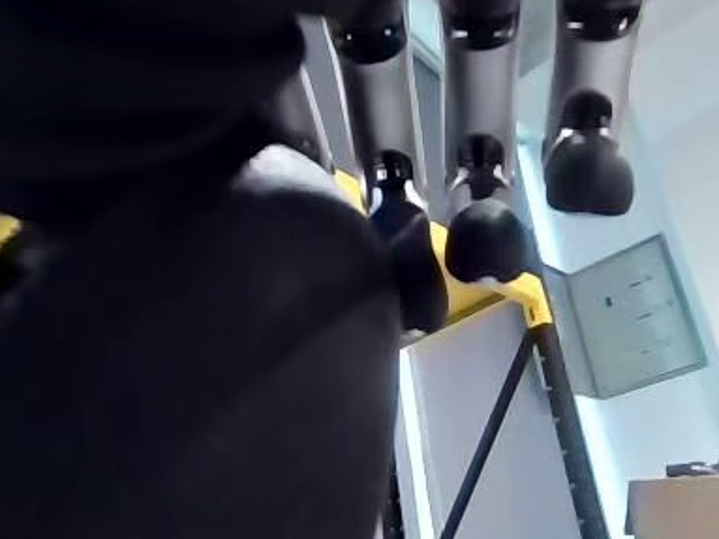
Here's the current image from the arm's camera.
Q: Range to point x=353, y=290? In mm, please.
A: Looks like 97 millimeters.
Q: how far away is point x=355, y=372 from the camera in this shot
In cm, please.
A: That's 9 centimeters.
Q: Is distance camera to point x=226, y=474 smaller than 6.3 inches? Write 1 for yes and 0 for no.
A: 1
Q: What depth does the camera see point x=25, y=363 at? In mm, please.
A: Its depth is about 80 millimeters.
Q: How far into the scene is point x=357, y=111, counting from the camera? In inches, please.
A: Around 5 inches.
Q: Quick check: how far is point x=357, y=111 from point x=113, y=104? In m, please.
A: My estimate is 0.07 meters.
